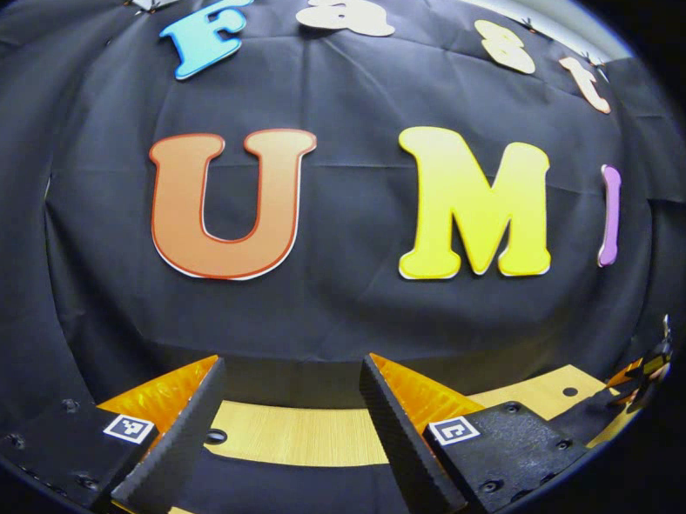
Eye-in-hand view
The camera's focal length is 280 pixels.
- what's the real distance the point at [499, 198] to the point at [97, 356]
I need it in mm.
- 894 mm
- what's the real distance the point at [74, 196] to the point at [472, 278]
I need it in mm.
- 782 mm
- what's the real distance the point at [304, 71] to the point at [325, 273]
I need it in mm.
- 417 mm
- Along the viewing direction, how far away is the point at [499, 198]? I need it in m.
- It's roughly 0.452 m from the lens.
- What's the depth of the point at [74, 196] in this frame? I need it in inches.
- Maybe 13.3 in.
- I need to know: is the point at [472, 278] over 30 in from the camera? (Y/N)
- N.
